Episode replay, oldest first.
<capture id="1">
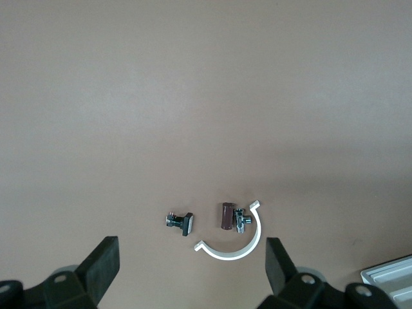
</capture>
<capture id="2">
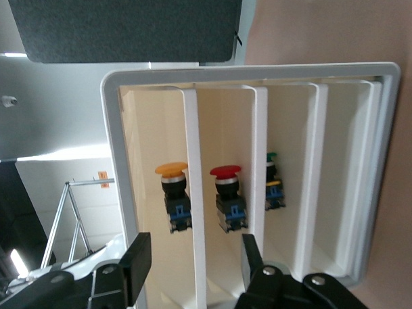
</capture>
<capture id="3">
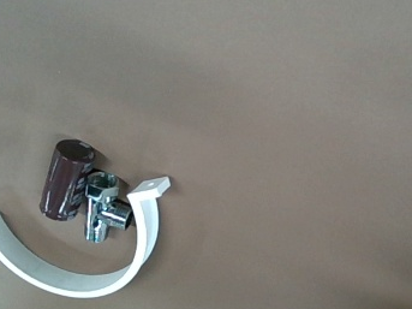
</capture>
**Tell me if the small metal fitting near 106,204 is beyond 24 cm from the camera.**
yep

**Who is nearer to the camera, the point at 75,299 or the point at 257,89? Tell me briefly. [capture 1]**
Closer: the point at 75,299

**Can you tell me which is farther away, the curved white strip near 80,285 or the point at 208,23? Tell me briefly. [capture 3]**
Looks like the curved white strip near 80,285.

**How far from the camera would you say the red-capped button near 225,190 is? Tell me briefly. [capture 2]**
Somewhere near 31.3 cm.

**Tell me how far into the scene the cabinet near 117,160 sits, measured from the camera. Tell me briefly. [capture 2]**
Its depth is about 22.0 cm.

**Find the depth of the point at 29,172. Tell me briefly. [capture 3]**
It's roughly 40.8 cm from the lens.

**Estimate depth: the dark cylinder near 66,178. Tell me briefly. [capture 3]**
Roughly 36.6 cm from the viewpoint.

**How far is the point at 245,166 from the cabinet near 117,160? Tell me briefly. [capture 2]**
Roughly 14.3 cm.

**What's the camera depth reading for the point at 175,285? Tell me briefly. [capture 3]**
I'd estimate 40.8 cm.

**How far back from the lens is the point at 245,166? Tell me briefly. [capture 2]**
Approximately 30.0 cm.

